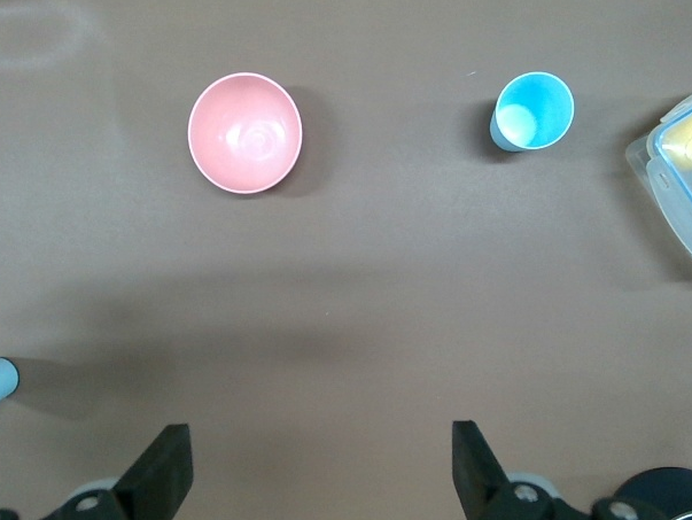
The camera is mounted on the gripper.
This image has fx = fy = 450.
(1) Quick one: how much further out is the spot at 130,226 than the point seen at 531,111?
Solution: 3.1 inches
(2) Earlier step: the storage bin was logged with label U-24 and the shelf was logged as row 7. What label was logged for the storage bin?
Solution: The storage bin was logged with label U-24.
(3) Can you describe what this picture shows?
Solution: A pink bowl, a blue cup and part of a clear container with a blue rim sit on a grey-brown surface, with dark gripper parts along the bottom and a bit of a blue object at the left edge.
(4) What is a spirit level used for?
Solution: A spirit level is used to check whether a surface is perfectly horizontal or vertical.
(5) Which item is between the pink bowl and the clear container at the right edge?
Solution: The blue cup
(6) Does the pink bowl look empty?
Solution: Yes, it does.
